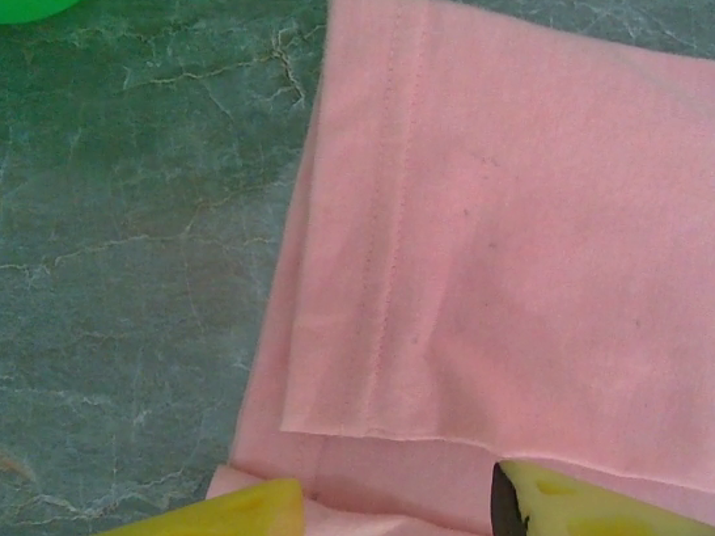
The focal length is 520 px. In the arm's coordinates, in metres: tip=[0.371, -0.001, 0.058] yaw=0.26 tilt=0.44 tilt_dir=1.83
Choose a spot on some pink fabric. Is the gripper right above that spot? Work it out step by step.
Pink fabric: pixel (548, 258)
Where the gripper would land: (397, 427)
Error right in the image ≈ 0.041 m
Error up in the image ≈ 0.044 m
Image right, in the arm's axes = (cos(yaw), sin(yaw)) = (cos(0.26), sin(0.26)) = (0.966, 0.257)
Image up, in the arm's axes = (-sin(yaw), cos(yaw)) = (-0.257, 0.966)
Move = error right × image right + error up × image up = 0.041 × (0.966, 0.257) + 0.044 × (-0.257, 0.966) = (0.028, 0.053) m
Target = tip + move = (0.371, -0.001) + (0.028, 0.053) = (0.399, 0.052) m
Distance to move = √(0.028² + 0.053²) = 0.060 m
Lined up (within 0.02 m)? 0.060 ≥ 0.02, so no
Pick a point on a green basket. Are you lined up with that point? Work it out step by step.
Green basket: pixel (18, 5)
Where the gripper would land: (397, 427)
Error right in the image ≈ -0.092 m
Error up in the image ≈ 0.108 m
Image right, in the arm's axes = (cos(yaw), sin(yaw)) = (cos(0.26), sin(0.26)) = (0.966, 0.257)
Image up, in the arm's axes = (-sin(yaw), cos(yaw)) = (-0.257, 0.966)
Move = error right × image right + error up × image up = -0.092 × (0.966, 0.257) + 0.108 × (-0.257, 0.966) = (-0.117, 0.081) m
Target = tip + move = (0.371, -0.001) + (-0.117, 0.081) = (0.254, 0.080) m
Distance to move = √((-0.117)² + 0.081²) = 0.142 m
Lined up (within 0.02 m)? 0.142 ≥ 0.02, so no
